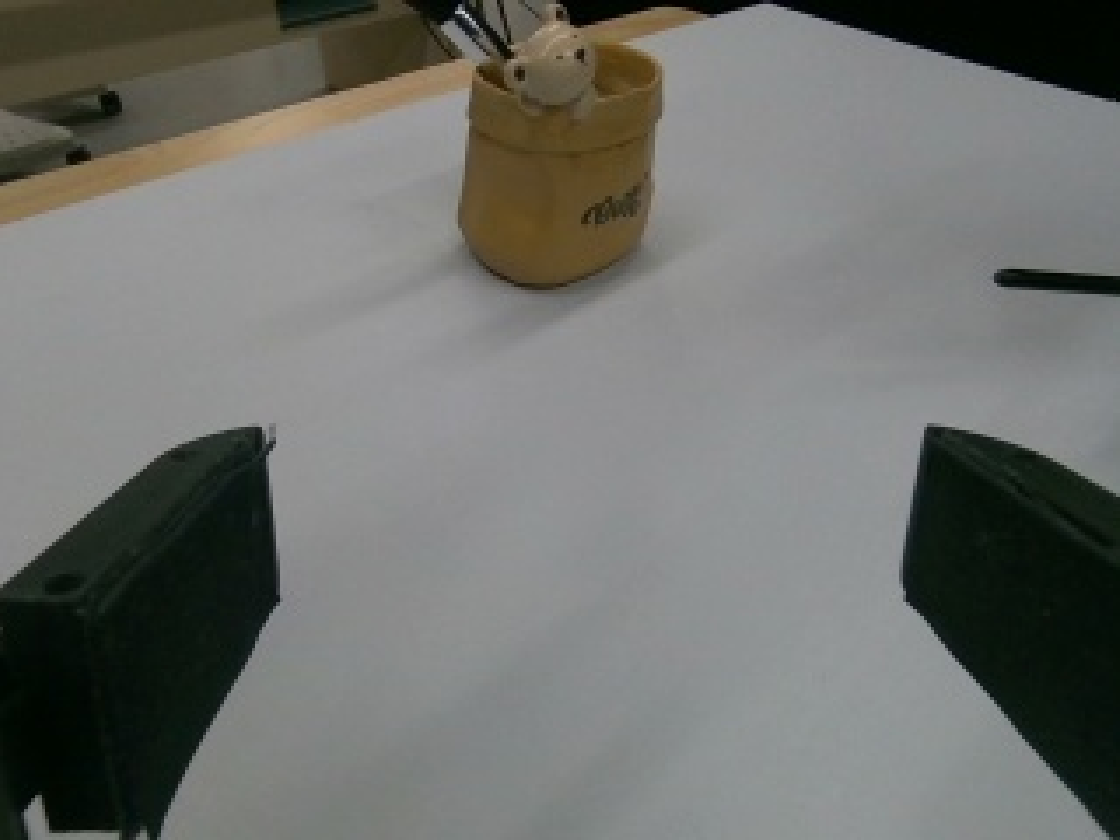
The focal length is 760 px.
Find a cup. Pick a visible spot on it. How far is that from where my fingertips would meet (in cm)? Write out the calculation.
Where the fingertips would meet: at (577, 468), depth ≈ 11.4 cm
Cup: at (561, 173), depth ≈ 28.9 cm
Forward = object depth − fingertip depth = 28.9 − 11.4 = 17.5 cm
Right of the fingertips ≈ 0.9 cm
Down from the fingertips ≈ -10.1 cm
Distance = √(forward² + right² + down²) = √(17.5² + 0.9² + (-10.1)²) = 20.2 cm
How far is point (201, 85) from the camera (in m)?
2.118
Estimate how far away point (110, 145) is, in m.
1.831
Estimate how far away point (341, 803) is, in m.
0.173
